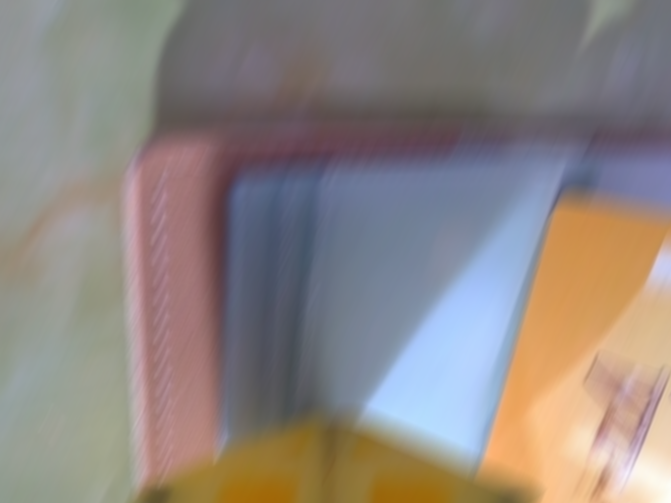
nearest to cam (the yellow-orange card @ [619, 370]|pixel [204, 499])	pixel [204, 499]
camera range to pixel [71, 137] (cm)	6.3
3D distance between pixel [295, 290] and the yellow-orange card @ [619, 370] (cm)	7.6
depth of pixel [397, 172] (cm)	8.3
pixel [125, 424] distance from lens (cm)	8.1
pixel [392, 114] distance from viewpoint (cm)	9.0
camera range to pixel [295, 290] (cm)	8.0
